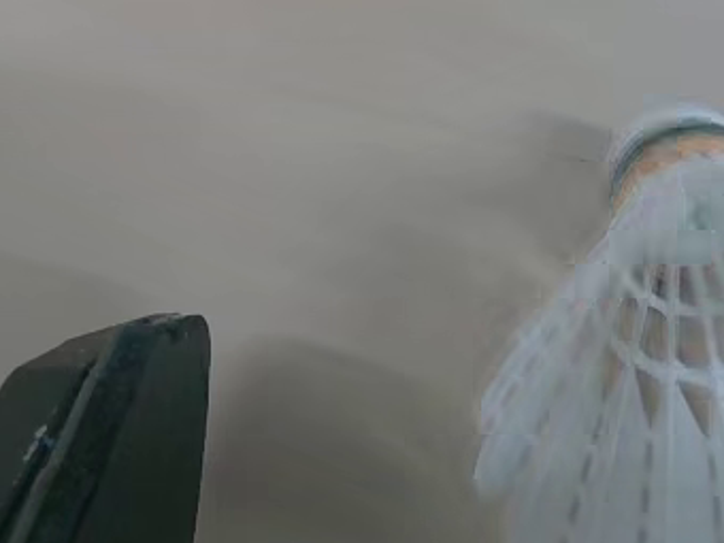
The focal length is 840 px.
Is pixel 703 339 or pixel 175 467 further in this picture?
pixel 703 339

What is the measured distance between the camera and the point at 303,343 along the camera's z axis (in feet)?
0.384

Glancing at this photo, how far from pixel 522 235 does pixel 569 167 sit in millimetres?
19

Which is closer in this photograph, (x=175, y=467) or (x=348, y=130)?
(x=175, y=467)

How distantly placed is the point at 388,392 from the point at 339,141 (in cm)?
4.7

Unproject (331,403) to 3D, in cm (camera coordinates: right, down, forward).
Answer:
(-0.4, 1.8, 11.2)

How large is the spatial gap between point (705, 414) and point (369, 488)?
48 millimetres

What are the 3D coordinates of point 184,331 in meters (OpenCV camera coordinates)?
(-0.019, 0.006, 0.089)

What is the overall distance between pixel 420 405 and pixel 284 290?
26 millimetres

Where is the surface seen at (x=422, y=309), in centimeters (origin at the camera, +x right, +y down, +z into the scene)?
(0.9, 0.6, 12.5)

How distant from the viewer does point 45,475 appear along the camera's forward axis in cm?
6.2

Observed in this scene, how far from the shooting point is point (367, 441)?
0.110m

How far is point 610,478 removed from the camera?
0.108m

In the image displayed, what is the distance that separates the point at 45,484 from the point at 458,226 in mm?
86

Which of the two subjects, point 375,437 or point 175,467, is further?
point 375,437

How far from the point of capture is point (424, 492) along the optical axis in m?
0.107

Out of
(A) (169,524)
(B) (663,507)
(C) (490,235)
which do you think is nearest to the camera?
(A) (169,524)

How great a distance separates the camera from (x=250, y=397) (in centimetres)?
11.1

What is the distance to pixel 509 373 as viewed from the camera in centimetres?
12.1

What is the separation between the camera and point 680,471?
0.108 meters

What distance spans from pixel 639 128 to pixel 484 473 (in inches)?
2.73

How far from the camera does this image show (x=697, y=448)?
0.111 metres

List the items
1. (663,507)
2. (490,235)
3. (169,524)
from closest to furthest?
(169,524) < (663,507) < (490,235)
